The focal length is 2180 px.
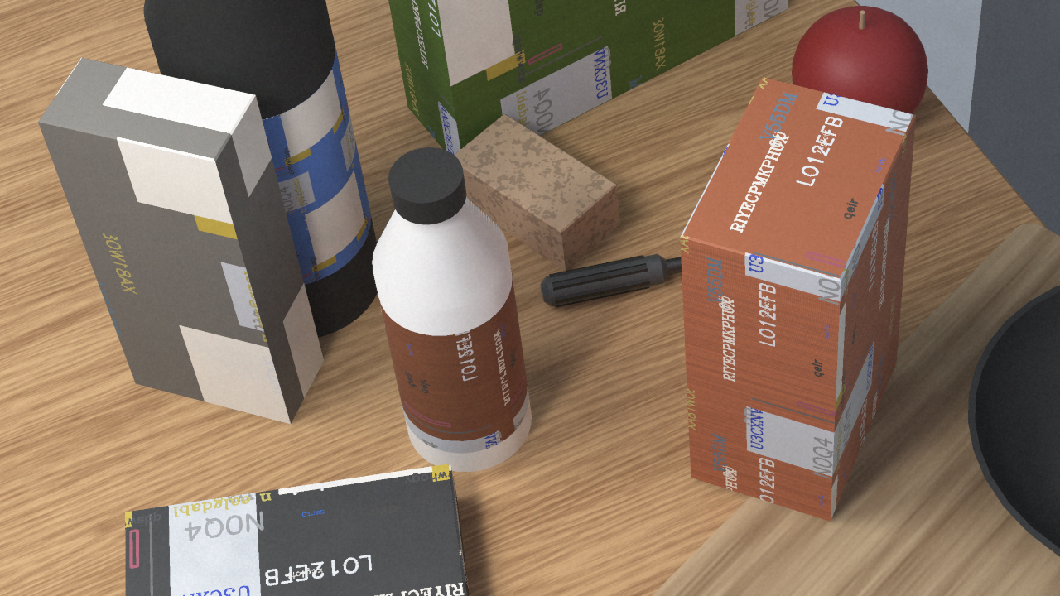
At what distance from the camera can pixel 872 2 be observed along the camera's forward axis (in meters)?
2.35

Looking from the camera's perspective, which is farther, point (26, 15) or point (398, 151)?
point (26, 15)

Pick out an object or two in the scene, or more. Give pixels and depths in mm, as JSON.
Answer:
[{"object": "box", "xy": [795, 294], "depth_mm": 836}]

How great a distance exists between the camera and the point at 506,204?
1049 mm

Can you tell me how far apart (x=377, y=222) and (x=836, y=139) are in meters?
0.29

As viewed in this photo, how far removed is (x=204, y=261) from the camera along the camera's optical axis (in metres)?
0.93

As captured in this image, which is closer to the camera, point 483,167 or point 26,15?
point 483,167

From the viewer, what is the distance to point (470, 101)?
1060mm

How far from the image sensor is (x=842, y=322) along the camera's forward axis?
2.770 feet

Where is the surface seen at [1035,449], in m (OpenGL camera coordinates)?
(0.221, -0.066, -0.952)

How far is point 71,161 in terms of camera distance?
0.90 metres

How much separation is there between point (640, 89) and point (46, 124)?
34.7 centimetres

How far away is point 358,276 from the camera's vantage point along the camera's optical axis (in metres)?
1.02

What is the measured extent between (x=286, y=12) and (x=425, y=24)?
15.0cm

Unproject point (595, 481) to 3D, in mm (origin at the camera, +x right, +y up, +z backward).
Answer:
(29, -82, -972)

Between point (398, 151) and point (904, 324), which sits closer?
point (904, 324)

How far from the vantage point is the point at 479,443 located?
3.165 ft

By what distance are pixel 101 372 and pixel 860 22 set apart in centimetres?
40.0
